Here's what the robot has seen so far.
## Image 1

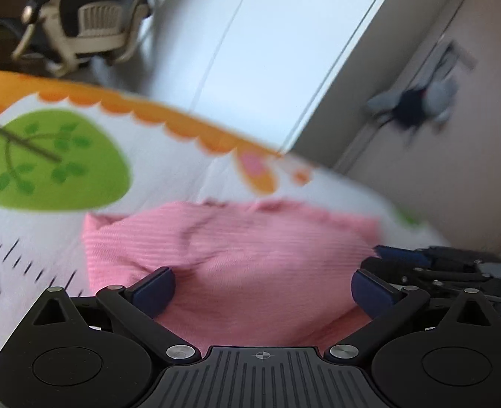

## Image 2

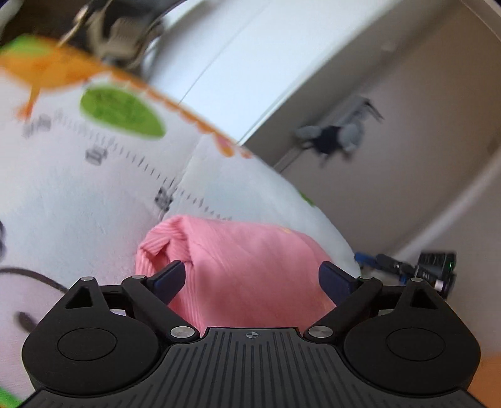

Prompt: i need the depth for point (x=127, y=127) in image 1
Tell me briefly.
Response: Looks like 27.1 centimetres.

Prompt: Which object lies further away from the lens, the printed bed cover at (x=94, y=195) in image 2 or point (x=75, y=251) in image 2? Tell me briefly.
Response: Farther: the printed bed cover at (x=94, y=195) in image 2

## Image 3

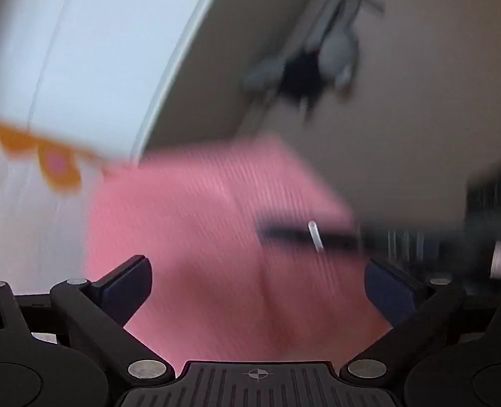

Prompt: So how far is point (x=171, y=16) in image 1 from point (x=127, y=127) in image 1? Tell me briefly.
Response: Around 90.5 centimetres.

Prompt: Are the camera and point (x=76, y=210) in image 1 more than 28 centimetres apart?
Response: No

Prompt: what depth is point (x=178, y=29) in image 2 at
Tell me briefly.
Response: Roughly 93.5 centimetres.

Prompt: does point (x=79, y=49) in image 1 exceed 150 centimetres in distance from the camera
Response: No

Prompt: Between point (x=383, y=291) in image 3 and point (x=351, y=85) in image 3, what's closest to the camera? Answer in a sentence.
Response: Point (x=383, y=291) in image 3 sits closer.

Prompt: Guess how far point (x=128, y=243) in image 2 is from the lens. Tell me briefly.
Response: 19.2 centimetres from the camera.

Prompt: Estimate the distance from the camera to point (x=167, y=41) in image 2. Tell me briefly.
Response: Looks like 97.3 centimetres.

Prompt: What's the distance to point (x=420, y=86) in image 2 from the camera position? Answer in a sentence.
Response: I'd estimate 94.6 centimetres.

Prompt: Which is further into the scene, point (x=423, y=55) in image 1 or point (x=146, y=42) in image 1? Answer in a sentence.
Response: Point (x=146, y=42) in image 1 lies farther out.

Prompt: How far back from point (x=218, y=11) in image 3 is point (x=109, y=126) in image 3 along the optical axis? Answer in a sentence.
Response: Point (x=109, y=126) in image 3 is farther by 10.7 centimetres.

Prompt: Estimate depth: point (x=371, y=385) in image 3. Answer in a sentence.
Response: I'd say 5.9 centimetres.

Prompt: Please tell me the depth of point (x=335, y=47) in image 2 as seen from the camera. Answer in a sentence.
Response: It's 66.8 centimetres away.

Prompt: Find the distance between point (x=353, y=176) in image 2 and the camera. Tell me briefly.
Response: Roughly 121.0 centimetres.

